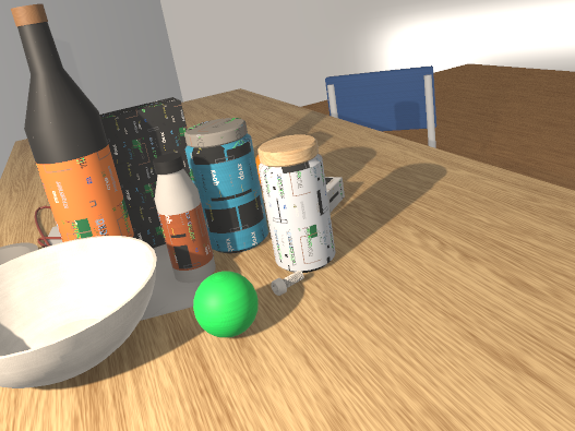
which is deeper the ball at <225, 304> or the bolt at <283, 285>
the bolt
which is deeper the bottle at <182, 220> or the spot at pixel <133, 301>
the bottle at <182, 220>
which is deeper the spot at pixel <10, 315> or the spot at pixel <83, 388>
the spot at pixel <10, 315>
